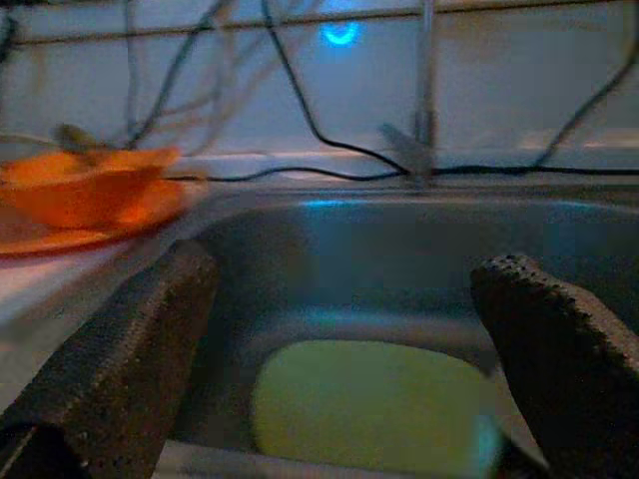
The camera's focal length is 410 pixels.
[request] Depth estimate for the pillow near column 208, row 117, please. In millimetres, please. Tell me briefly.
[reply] I'd need a view that shows the pillow, and this one doesn't.
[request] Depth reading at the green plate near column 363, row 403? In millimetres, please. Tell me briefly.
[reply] It's 370 mm away.
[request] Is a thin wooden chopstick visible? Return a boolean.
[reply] false
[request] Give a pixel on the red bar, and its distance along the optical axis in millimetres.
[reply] This image doesn't seem to have a red bar in it.
